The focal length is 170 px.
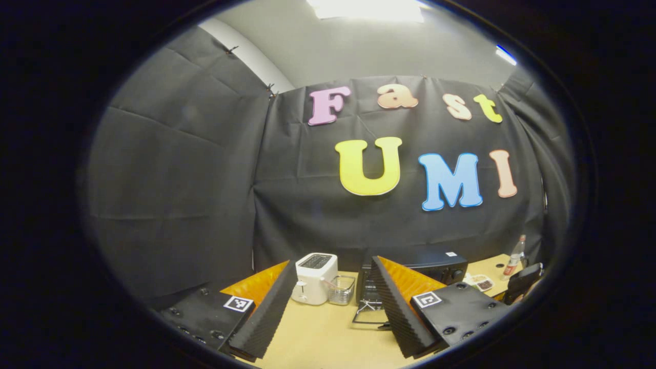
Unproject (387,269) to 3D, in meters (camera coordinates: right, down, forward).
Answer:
(0.048, 0.077, 0.113)

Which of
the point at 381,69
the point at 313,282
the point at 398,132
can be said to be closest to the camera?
the point at 313,282

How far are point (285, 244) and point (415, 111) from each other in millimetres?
1183

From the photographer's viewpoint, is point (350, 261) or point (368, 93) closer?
point (350, 261)

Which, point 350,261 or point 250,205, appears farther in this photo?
point 250,205

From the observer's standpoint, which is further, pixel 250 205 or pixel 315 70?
pixel 315 70

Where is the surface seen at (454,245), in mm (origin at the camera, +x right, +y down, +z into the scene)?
(618, 324, 583)

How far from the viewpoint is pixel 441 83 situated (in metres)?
0.770

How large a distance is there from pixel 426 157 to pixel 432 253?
0.542 m

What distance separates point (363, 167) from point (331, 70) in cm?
244.5

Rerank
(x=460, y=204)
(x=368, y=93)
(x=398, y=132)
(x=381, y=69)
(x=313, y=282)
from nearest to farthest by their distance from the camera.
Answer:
1. (x=313, y=282)
2. (x=460, y=204)
3. (x=398, y=132)
4. (x=368, y=93)
5. (x=381, y=69)

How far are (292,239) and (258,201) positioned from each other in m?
0.322

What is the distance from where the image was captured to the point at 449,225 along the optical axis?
0.620m

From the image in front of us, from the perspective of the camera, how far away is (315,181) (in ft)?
2.858

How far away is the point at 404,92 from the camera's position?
2.790 ft

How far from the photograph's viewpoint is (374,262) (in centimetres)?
13.3

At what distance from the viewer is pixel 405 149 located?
775mm

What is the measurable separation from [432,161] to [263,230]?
3.366 feet

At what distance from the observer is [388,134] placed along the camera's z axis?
821 mm

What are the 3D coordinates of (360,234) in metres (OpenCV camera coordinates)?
(0.153, 0.262, 0.751)

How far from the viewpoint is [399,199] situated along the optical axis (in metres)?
0.732

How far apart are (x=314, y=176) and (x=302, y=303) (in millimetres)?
698

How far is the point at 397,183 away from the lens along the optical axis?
739 millimetres
